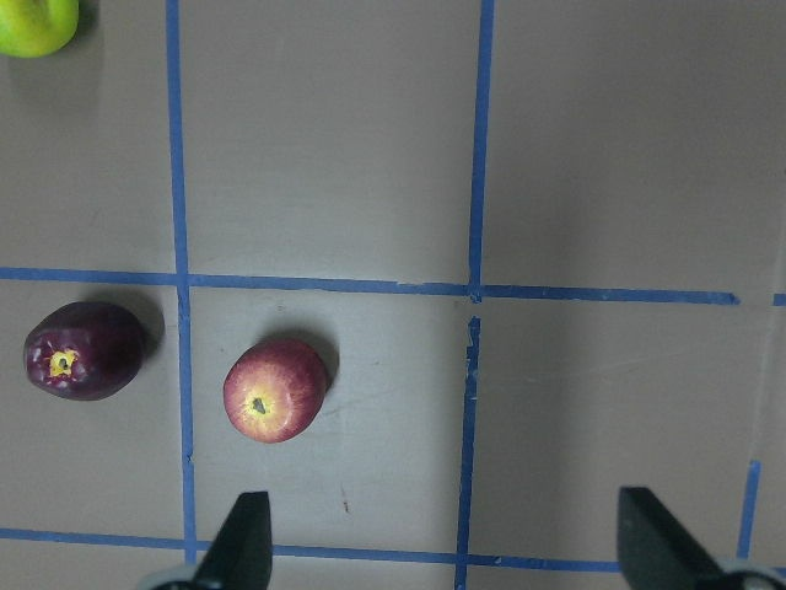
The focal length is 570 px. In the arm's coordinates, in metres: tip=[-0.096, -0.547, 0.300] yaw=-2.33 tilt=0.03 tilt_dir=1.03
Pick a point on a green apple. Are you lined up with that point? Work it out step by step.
Green apple: pixel (37, 27)
Spot straight below the gripper: (426, 321)
Gap right in the picture ~ -0.268 m
Gap up in the picture ~ 0.223 m
Picture right, in the arm's axes = (cos(yaw), sin(yaw)) = (cos(-2.33), sin(-2.33)) = (-0.688, -0.725)
Picture up, in the arm's axes = (-sin(yaw), cos(yaw)) = (0.725, -0.688)
Move = gap right * picture right + gap up * picture up = -0.268 * (-0.688, -0.725) + 0.223 * (0.725, -0.688) = (0.346, 0.041) m
New position = tip + move = (-0.096, -0.547) + (0.346, 0.041) = (0.250, -0.506) m
Distance to move = sqrt(0.346**2 + 0.041**2) = 0.348 m
Lined up (within 0.02 m)? 0.348 >= 0.02, so no
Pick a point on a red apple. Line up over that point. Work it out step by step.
Red apple: pixel (276, 384)
Spot straight below the gripper: (426, 321)
Gap right in the picture ~ -0.109 m
Gap up in the picture ~ -0.033 m
Picture right, in the arm's axes = (cos(yaw), sin(yaw)) = (cos(-2.33), sin(-2.33)) = (-0.688, -0.725)
Picture up, in the arm's axes = (-sin(yaw), cos(yaw)) = (0.725, -0.688)
Move = gap right * picture right + gap up * picture up = -0.109 * (-0.688, -0.725) + (-0.033) * (0.725, -0.688) = (0.051, 0.102) m
New position = tip + move = (-0.096, -0.547) + (0.051, 0.102) = (-0.045, -0.445) m
Distance to move = sqrt(0.051**2 + 0.102**2) = 0.114 m
Lined up to begin with (within 0.02 m)? 0.114 >= 0.02, so no
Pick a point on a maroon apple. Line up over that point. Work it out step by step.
Maroon apple: pixel (86, 349)
Spot straight below the gripper: (426, 321)
Gap right in the picture ~ -0.245 m
Gap up in the picture ~ -0.003 m
Picture right, in the arm's axes = (cos(yaw), sin(yaw)) = (cos(-2.33), sin(-2.33)) = (-0.688, -0.725)
Picture up, in the arm's axes = (-sin(yaw), cos(yaw)) = (0.725, -0.688)
Move = gap right * picture right + gap up * picture up = -0.245 * (-0.688, -0.725) + (-0.003) * (0.725, -0.688) = (0.166, 0.180) m
New position = tip + move = (-0.096, -0.547) + (0.166, 0.180) = (0.070, -0.367) m
Distance to move = sqrt(0.166**2 + 0.180**2) = 0.245 m
Lined up to begin with (within 0.02 m)? 0.245 >= 0.02, so no
